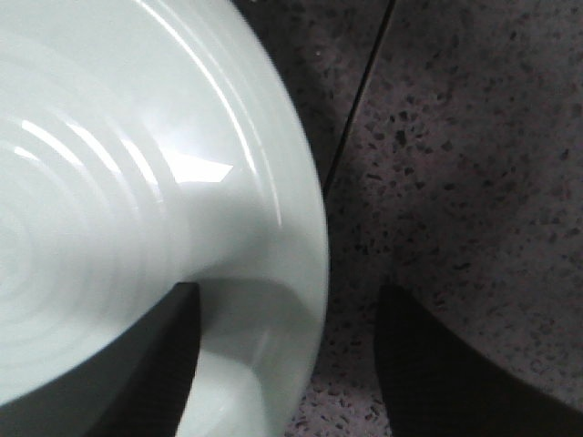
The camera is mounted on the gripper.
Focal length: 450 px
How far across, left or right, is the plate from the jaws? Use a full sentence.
The side-to-side move that centers the gripper on the plate is 32 mm left.
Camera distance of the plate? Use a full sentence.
The range from the camera to the plate is 110 mm.
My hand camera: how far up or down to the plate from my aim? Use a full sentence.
The gripper-frame vertical offset from the gripper line to the plate comes out to 41 mm up.
